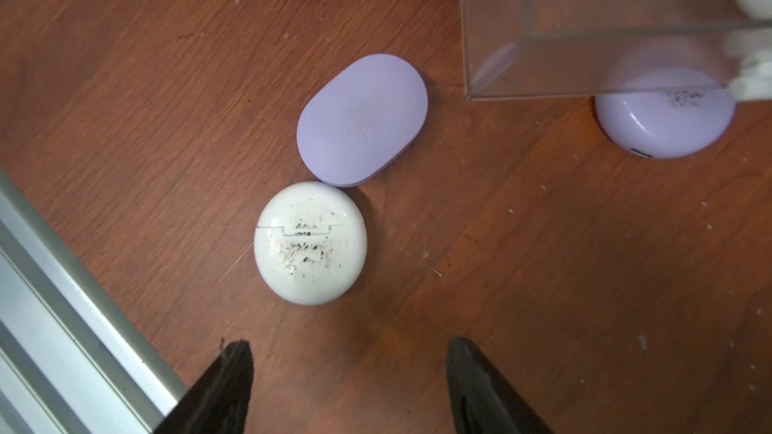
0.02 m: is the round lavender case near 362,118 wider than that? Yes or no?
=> yes
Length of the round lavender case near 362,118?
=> 0.058 m
